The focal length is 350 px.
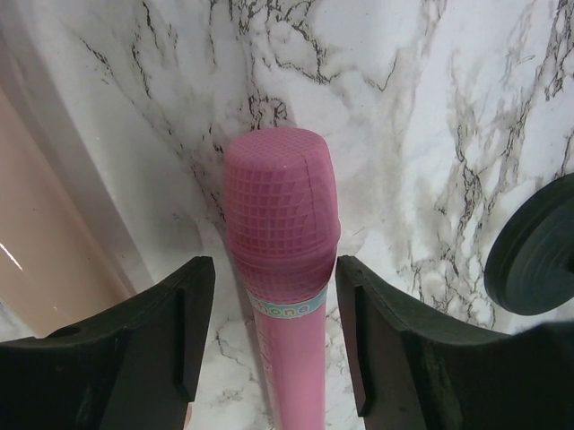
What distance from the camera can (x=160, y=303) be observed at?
0.092m

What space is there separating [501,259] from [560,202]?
0.048m

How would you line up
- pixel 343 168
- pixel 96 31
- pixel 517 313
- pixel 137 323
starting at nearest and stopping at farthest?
pixel 137 323 → pixel 96 31 → pixel 343 168 → pixel 517 313

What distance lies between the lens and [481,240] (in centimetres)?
22.3

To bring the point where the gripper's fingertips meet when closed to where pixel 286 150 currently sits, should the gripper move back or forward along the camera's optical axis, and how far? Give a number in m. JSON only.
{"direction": "back", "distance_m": 0.032}

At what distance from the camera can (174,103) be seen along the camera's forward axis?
12.9 centimetres

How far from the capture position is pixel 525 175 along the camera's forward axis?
0.208m

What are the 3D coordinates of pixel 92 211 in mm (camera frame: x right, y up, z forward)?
(-78, 2, 138)

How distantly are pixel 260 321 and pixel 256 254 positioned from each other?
0.140 ft

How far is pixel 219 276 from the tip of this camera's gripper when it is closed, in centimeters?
3.7

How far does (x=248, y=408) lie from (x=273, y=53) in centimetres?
21.0

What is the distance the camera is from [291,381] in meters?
0.172

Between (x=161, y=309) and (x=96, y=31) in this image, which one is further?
(x=96, y=31)

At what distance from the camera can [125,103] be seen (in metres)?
0.124

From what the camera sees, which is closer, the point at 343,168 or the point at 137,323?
the point at 137,323

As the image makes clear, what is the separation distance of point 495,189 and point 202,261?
174mm

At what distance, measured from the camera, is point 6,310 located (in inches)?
5.61

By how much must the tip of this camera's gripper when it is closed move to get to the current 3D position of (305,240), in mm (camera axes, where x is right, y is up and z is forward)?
(12, 11, -26)

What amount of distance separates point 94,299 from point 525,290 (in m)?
0.261

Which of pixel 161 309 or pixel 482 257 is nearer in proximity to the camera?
pixel 161 309

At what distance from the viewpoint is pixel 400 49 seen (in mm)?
148

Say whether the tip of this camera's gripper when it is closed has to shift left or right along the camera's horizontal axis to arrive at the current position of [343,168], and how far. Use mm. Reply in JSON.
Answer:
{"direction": "right", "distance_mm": 32}

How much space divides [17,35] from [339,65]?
110 millimetres

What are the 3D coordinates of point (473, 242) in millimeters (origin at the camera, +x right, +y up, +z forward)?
(117, -16, 222)

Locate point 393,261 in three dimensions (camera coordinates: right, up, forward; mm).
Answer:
(61, -26, 206)

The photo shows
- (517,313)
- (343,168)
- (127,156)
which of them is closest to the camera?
(127,156)

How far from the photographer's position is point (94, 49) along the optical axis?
4.50 inches
